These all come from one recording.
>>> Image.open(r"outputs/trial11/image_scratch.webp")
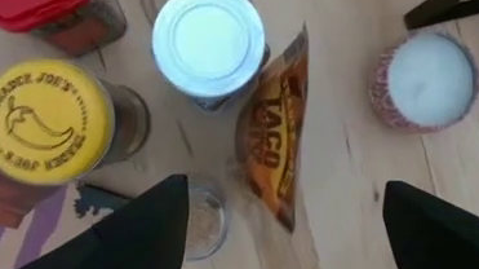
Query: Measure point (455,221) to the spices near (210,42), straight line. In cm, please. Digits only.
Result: 11.2
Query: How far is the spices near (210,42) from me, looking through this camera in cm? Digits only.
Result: 16.3
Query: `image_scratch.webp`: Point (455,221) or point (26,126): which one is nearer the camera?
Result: point (455,221)
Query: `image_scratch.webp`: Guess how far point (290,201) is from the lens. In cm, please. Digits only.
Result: 17.0
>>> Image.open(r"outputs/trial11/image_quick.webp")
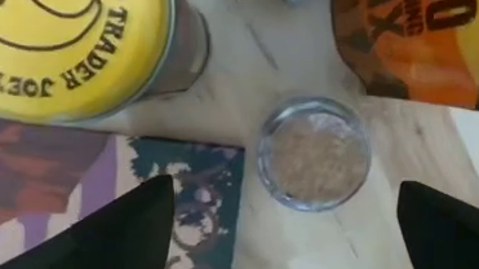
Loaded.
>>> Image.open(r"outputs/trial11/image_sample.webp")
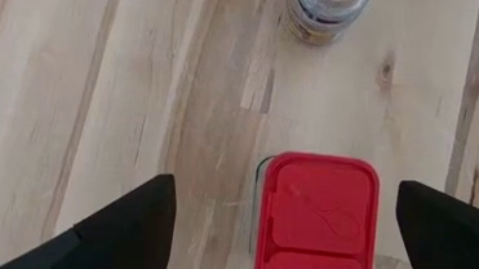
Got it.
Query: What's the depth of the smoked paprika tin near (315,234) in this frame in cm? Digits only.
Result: 16.9
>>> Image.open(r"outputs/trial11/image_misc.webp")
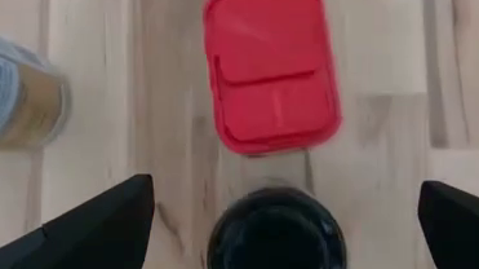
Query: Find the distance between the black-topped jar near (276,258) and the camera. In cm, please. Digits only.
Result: 13.0
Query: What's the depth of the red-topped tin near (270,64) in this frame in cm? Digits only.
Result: 15.9
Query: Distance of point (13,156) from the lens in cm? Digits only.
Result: 24.9
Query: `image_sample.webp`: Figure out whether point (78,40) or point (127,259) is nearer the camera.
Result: point (127,259)
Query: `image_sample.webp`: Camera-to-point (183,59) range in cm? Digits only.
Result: 25.6
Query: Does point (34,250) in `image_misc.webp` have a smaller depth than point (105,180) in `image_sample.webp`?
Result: Yes.
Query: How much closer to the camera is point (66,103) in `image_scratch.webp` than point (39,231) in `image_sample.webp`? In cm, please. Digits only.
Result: 8.8
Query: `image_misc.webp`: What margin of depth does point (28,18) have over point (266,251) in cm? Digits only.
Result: 12.4
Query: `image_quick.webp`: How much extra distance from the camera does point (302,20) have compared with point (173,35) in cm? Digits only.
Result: 9.1
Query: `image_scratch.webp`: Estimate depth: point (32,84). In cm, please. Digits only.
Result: 15.9
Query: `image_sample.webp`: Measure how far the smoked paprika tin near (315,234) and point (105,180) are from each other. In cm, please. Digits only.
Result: 13.8
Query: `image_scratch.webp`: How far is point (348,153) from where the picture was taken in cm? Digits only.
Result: 27.6
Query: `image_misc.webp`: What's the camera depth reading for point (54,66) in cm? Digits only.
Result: 25.0
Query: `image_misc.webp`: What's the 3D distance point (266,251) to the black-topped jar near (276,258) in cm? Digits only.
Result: 0.4
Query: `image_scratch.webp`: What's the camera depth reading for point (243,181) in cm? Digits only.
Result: 27.2
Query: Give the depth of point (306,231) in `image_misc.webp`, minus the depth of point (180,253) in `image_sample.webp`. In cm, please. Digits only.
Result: -11.8
